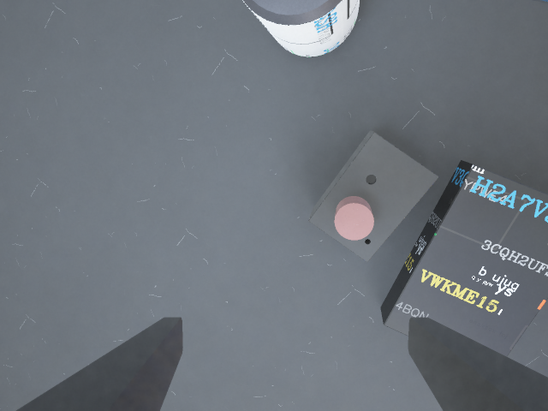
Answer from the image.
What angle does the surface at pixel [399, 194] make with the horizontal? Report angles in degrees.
0

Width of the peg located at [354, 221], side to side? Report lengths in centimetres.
3

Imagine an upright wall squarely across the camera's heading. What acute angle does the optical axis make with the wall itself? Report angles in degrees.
17

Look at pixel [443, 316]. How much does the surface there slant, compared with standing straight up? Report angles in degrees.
90

